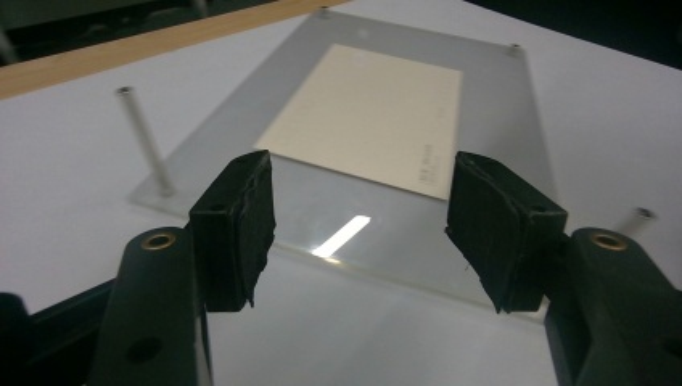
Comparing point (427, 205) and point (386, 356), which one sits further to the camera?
point (427, 205)

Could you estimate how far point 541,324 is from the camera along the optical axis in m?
0.168

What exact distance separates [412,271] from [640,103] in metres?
0.323

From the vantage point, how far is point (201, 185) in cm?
21.2

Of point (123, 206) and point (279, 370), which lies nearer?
point (279, 370)

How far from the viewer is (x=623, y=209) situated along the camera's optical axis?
0.229 metres

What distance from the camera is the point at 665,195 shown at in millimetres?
243

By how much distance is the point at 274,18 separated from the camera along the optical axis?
0.448 meters

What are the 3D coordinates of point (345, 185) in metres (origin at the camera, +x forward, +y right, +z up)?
(0.222, 0.002, 0.005)

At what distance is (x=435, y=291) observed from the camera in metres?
0.176

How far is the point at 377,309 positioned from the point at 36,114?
0.890 feet

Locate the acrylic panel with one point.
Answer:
(507, 121)

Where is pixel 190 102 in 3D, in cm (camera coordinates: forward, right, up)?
(27.2, -11.8, 7.2)

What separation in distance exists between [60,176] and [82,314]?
0.636ft

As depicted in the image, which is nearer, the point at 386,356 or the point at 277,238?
the point at 386,356

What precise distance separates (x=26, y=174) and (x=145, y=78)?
124 mm

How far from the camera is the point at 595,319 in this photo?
0.048 meters

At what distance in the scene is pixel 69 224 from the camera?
0.608 ft
